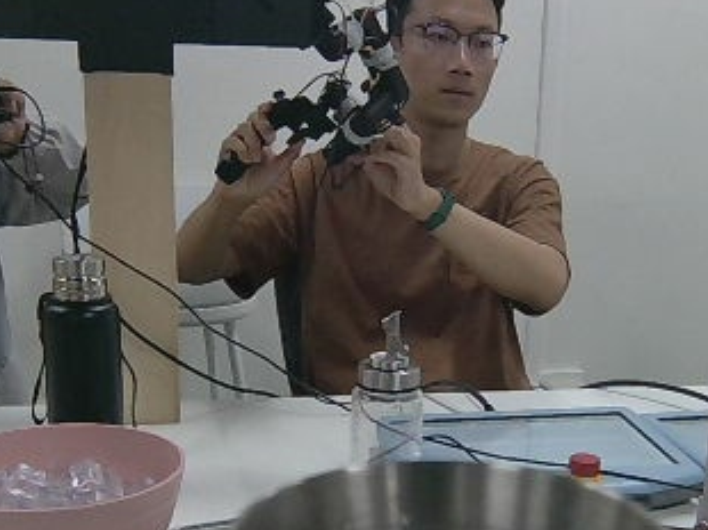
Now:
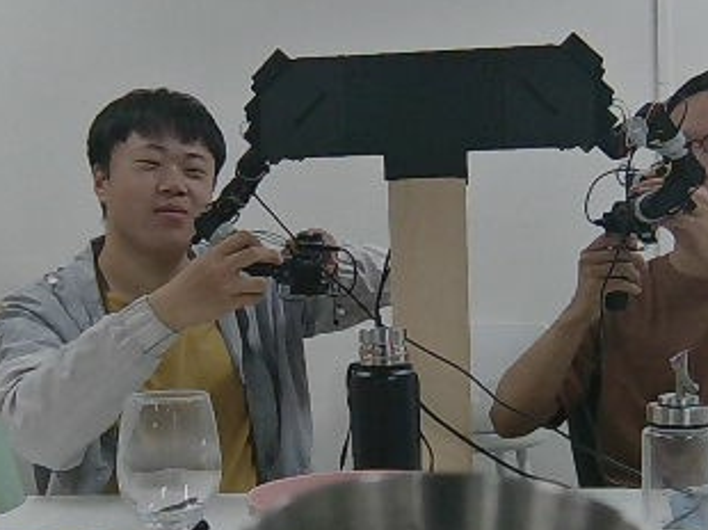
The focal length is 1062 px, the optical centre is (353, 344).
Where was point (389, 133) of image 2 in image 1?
[84, 18]
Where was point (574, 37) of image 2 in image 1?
out of view
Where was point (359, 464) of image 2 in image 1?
[54, 408]
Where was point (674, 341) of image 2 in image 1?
[383, 232]
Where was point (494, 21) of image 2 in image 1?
out of view
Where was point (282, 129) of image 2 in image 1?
out of view
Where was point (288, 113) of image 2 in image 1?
out of view
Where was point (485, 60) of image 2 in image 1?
out of view
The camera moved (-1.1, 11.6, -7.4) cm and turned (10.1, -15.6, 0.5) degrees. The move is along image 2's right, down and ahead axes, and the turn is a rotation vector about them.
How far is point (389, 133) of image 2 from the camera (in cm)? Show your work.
In image 1: (84, 18)
Lens distortion: small
Corrected for the turn = (84, 18) rotated by (-10.1, 15.6, -0.5) degrees = (382, 223)
Disparity in y = 223 - 133 = 90 px
Pixels from centre = 223 - 344 = -121 px
Depth = (focal length * move down - pixels from centre * move ahead) / disparity = (1062 * 11.6 - (-121) * (-7.4)) / 90 = (12319.2 - 895.4) / 90 = 11423.8 / 90 = 126.9 cm
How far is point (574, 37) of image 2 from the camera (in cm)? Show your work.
In image 1: out of view, so can't triangulate
Depth by eye ≈ 124.6 cm
